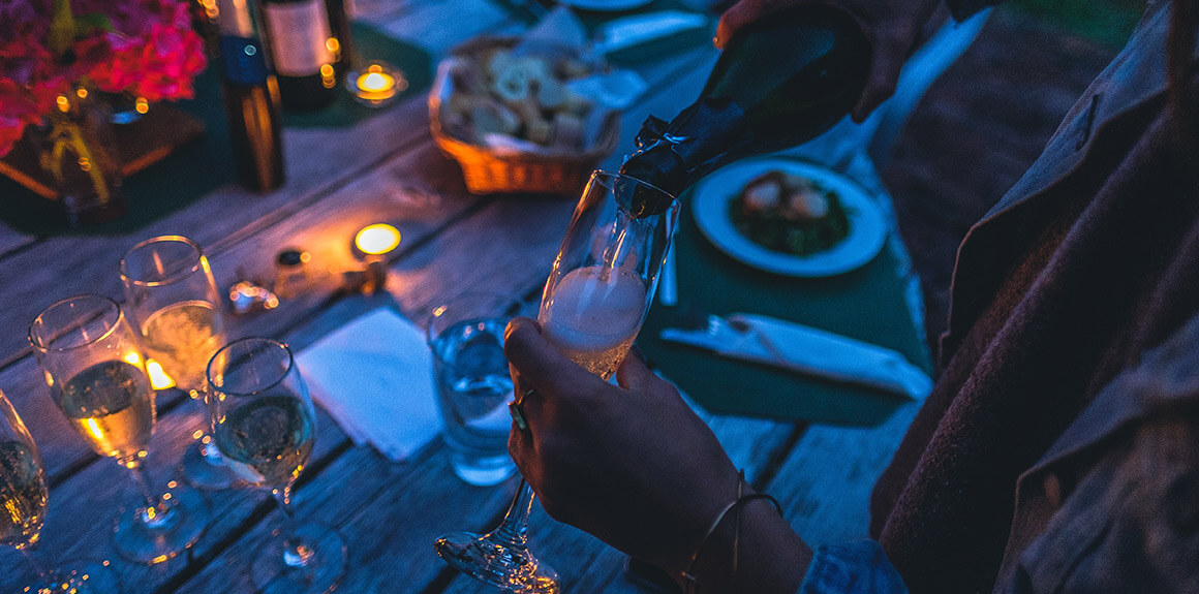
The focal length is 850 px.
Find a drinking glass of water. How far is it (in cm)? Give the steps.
Position in the image: (473, 384)
Opposite edges: (466, 293), (484, 486)
Size in pixels = sqrt((484 - 466)**2 + (486 - 293)**2) = 194 px
True size ~ 14.3 cm
Depth = focal length * true size / size in pixels = 850 * 14.3 / 194 = 62.7 cm
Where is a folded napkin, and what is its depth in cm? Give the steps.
Position in the image: (808, 352)
Opposite edges: (662, 331), (930, 378)
Size in pixels = sqrt((930 - 662)**2 + (378 - 331)**2) = 272 px
True size ~ 23.7 cm
Depth = focal length * true size / size in pixels = 850 * 23.7 / 272 = 74.1 cm
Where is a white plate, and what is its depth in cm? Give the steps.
Position in the image: (777, 260)
Opposite edges: (694, 200), (885, 239)
Size in pixels = sqrt((885 - 694)**2 + (239 - 200)**2) = 195 px
True size ~ 20.4 cm
Depth = focal length * true size / size in pixels = 850 * 20.4 / 195 = 88.9 cm
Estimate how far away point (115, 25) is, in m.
0.68
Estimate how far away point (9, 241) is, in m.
0.77
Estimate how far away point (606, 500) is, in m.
0.49
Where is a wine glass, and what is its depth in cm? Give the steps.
Position in the image: (115, 417)
Opposite edges: (62, 300), (173, 556)
Size in pixels = sqrt((173 - 62)**2 + (556 - 300)**2) = 279 px
True size ~ 18.0 cm
Depth = focal length * true size / size in pixels = 850 * 18.0 / 279 = 54.8 cm
